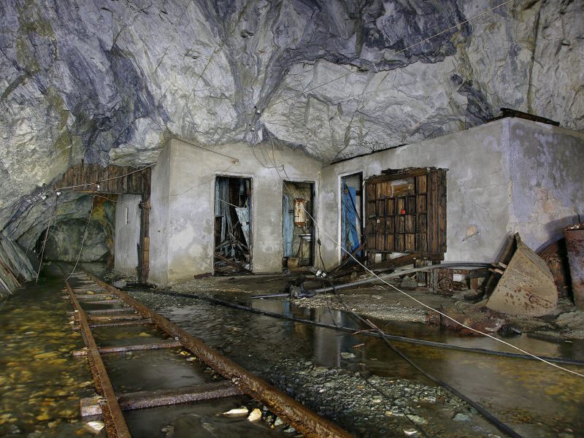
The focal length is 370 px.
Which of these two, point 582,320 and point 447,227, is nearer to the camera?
point 582,320

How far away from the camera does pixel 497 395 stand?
2.95 meters

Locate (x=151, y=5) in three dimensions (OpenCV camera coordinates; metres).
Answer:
(-2.71, -4.11, 7.12)

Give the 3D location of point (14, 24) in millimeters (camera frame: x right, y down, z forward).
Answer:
(-4593, -3226, 6125)

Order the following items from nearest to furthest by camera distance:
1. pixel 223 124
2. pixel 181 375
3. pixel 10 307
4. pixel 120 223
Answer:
pixel 181 375
pixel 10 307
pixel 223 124
pixel 120 223

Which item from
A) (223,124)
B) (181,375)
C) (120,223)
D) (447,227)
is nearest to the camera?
(181,375)

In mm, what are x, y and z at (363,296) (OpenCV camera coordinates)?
(1416, 1547, 7352)

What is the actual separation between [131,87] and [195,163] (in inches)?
90.9

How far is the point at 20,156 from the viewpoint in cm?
776

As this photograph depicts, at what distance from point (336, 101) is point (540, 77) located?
168 inches

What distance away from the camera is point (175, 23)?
746cm

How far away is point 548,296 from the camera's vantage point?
5547 mm

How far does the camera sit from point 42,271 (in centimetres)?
1396

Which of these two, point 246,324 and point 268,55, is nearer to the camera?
point 246,324

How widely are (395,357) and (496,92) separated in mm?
6179

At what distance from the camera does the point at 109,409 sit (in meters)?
2.42

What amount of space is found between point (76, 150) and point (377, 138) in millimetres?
7708

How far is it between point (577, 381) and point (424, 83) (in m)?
6.60

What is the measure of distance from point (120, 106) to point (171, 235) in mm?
3360

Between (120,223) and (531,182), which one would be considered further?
(120,223)

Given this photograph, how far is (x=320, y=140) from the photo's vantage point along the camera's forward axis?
35.0 ft

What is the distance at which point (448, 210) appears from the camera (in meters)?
7.91

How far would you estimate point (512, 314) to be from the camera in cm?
572
